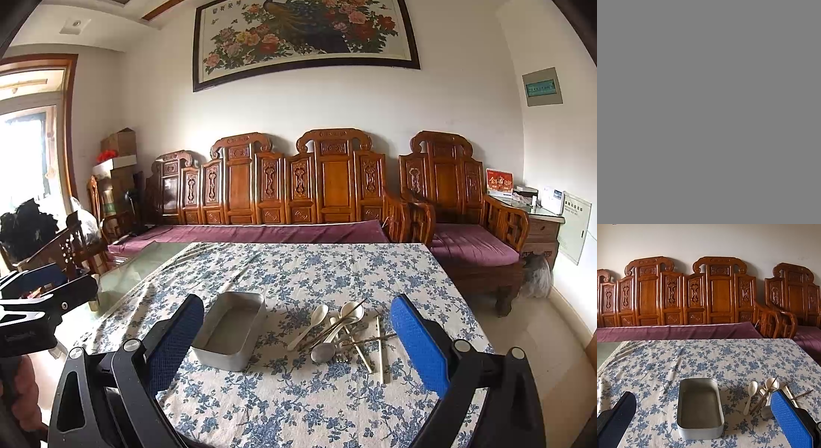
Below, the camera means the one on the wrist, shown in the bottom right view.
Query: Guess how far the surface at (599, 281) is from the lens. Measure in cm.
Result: 148.0 cm
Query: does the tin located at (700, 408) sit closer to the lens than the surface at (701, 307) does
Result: Yes
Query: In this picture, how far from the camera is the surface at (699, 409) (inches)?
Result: 19.0 in
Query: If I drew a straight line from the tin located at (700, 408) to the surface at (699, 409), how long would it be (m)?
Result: 0.005 m
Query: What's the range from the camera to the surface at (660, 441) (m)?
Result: 0.365 m
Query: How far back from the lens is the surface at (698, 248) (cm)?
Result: 147.8 cm
